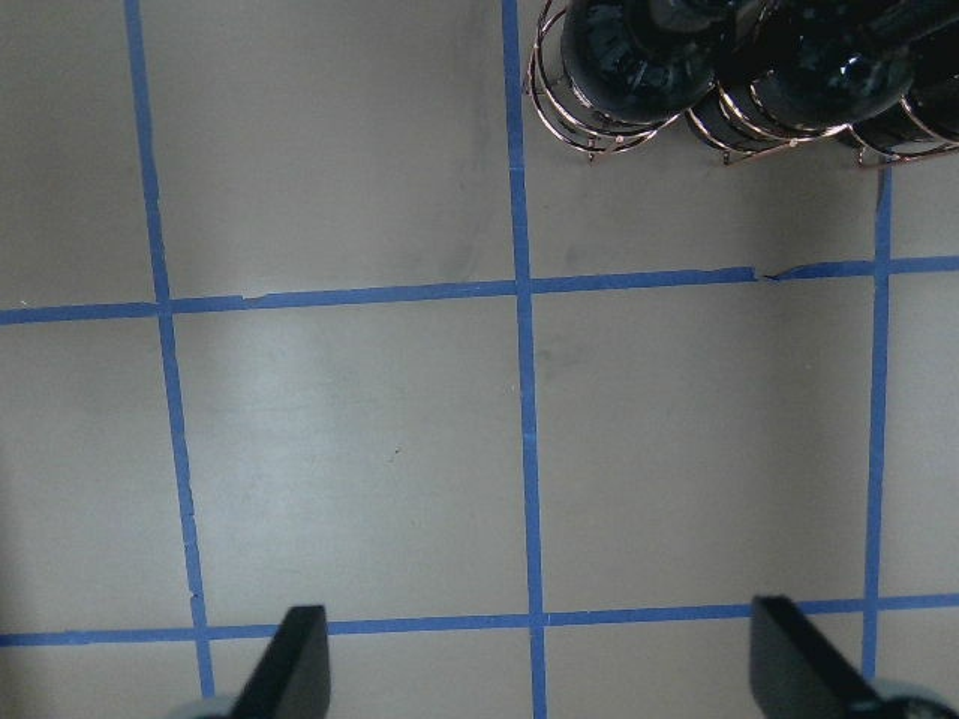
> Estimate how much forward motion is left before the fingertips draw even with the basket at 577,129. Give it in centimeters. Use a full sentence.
In the gripper's forward direction, the gap from the tips to the basket at 577,129 measures 30.4 centimeters.
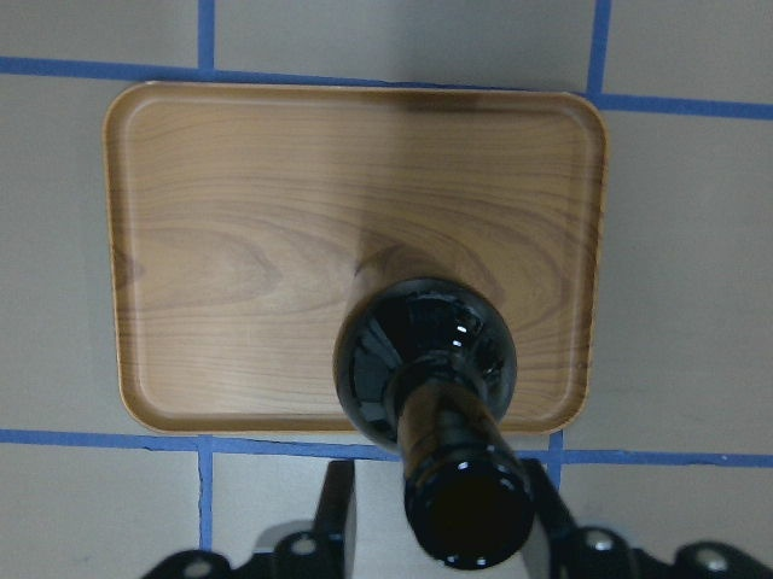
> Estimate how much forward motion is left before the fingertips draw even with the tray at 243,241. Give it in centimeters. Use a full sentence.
In the gripper's forward direction, the gap from the tips to the tray at 243,241 measures 20.6 centimeters.
